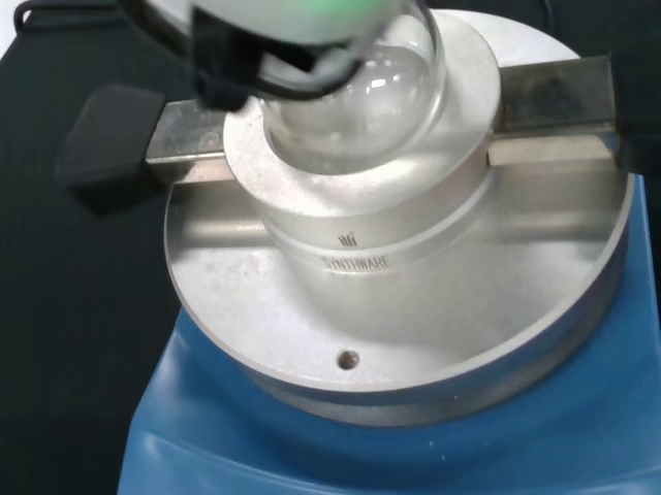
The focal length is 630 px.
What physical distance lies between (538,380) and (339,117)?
9.1cm

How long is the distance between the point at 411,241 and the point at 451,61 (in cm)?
5.0

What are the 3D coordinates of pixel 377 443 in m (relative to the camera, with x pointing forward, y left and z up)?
(0.183, -0.013, -0.057)

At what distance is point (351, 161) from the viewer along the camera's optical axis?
16.3 centimetres

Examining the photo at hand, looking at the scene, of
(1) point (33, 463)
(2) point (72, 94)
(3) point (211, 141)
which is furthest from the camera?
(2) point (72, 94)

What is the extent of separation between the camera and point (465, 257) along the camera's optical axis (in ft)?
0.554

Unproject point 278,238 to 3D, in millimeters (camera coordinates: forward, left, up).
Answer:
(180, 16, 3)

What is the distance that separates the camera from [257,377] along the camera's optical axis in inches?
7.04

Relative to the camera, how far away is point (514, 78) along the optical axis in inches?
6.61

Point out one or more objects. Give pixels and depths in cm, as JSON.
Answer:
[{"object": "round metal block", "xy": [414, 309], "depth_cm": 16.6}]

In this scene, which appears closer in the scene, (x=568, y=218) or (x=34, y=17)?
(x=568, y=218)

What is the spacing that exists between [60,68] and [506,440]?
1.263 feet

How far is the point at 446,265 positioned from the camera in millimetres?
169

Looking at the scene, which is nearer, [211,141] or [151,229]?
[211,141]

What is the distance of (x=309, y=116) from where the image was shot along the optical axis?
0.541ft

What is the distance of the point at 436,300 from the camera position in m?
0.166

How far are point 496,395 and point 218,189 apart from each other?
105 millimetres

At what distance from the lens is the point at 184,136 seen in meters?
0.191
